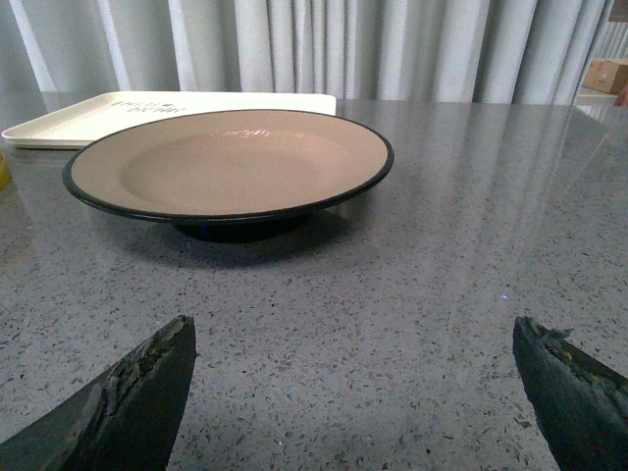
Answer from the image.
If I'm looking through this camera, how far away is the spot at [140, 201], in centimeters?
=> 24.6 cm.
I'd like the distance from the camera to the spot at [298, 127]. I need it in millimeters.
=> 360 mm.
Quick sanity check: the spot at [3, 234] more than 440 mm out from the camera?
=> Nope.
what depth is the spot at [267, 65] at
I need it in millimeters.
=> 677 mm.
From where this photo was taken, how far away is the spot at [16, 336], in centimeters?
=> 18.7 cm.
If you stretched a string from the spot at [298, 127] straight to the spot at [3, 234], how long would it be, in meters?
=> 0.245 m.
